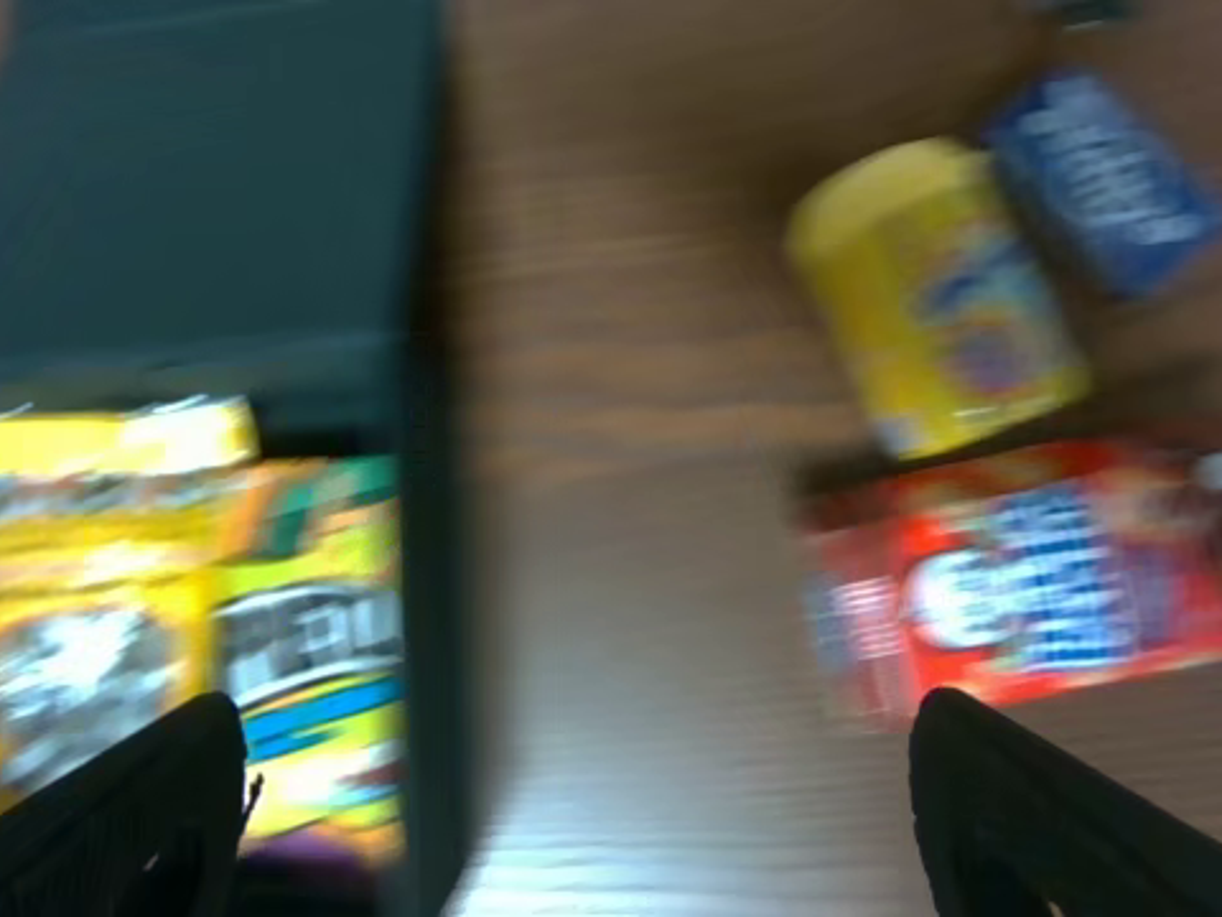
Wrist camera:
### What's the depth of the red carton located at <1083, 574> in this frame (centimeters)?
About 24.7 cm

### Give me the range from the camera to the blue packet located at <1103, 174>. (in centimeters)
About 27.5 cm

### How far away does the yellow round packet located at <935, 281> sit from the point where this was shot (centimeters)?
About 24.9 cm

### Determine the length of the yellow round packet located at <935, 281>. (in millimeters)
About 93 mm

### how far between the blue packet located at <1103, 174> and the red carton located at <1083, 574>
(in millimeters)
About 136 mm

